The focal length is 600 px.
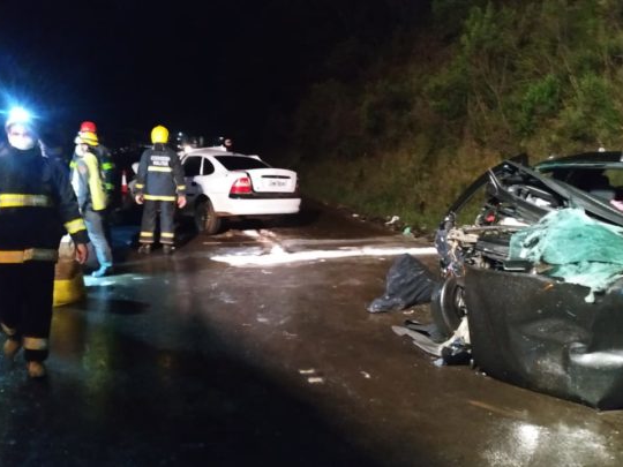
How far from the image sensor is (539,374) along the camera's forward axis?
13.1 ft

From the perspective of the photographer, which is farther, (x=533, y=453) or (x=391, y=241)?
(x=391, y=241)

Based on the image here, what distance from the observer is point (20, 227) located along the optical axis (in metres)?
4.21

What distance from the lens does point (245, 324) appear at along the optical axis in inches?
227

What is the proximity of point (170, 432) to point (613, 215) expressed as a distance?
3.34m

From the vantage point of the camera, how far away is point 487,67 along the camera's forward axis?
42.6 feet

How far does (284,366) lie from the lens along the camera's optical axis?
474cm

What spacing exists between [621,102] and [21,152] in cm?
913

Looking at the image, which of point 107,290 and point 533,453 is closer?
point 533,453

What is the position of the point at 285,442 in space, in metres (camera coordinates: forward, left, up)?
(3.57, 0.16, -1.25)

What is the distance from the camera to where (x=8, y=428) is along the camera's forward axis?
3.63m

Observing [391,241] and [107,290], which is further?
[391,241]

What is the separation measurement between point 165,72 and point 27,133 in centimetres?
4561

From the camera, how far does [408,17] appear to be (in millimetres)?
20253

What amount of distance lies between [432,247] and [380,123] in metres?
8.11

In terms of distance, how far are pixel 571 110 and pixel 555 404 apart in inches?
310

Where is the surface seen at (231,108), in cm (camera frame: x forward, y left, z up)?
(3358, 454, 704)

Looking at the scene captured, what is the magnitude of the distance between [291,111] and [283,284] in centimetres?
2098

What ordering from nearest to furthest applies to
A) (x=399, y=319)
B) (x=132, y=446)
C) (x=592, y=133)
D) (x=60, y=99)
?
(x=132, y=446)
(x=399, y=319)
(x=592, y=133)
(x=60, y=99)

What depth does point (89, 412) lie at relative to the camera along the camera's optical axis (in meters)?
3.87

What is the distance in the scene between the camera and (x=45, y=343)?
4.36 meters

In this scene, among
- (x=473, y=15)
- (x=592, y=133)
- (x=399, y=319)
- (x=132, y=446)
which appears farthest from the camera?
(x=473, y=15)

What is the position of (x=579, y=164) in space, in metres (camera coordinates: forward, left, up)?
(5.21, -2.30, 0.59)
